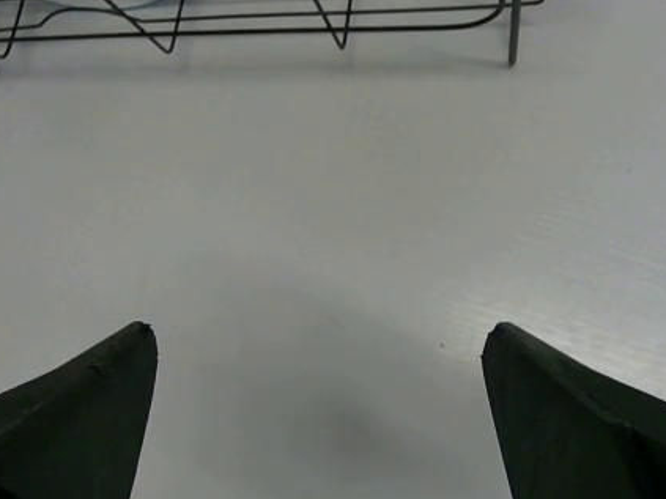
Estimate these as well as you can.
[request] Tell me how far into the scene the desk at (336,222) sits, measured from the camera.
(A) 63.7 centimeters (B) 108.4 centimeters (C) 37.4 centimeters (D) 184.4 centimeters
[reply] (C) 37.4 centimeters
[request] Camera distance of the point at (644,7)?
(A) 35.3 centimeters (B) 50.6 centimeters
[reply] (A) 35.3 centimeters
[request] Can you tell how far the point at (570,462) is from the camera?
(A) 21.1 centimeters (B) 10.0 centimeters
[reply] (B) 10.0 centimeters
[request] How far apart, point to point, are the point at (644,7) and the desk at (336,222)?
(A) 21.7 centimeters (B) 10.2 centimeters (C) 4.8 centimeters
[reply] (A) 21.7 centimeters
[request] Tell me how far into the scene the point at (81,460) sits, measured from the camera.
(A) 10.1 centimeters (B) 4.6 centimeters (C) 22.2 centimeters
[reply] (A) 10.1 centimeters
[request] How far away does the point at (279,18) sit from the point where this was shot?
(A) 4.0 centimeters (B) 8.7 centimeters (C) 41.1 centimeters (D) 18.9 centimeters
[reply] (C) 41.1 centimeters
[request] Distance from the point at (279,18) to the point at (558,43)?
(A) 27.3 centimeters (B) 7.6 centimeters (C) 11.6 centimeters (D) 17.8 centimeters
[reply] (D) 17.8 centimeters
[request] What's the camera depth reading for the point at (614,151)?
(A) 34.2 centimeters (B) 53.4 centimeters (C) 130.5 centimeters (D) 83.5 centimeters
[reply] (A) 34.2 centimeters
